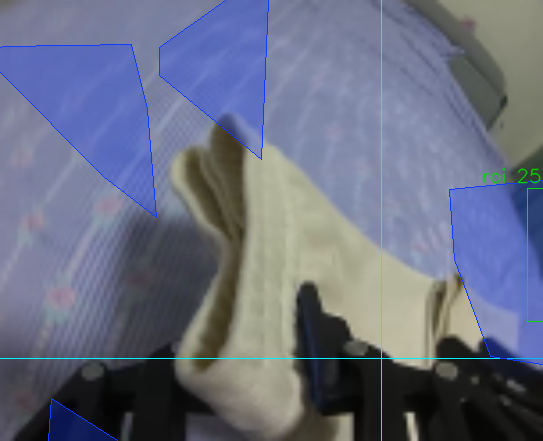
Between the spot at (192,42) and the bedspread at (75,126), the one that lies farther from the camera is the spot at (192,42).
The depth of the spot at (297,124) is 0.342 m.
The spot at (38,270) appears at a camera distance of 0.144 m.
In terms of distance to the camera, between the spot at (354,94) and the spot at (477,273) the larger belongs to the spot at (354,94).
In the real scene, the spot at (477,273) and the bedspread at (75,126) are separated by 0.574 m, point to point.
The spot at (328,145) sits 0.351 m from the camera.
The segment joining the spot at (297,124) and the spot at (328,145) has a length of 0.045 m.
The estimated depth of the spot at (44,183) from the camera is 0.168 m.
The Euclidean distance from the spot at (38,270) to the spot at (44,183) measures 0.064 m.
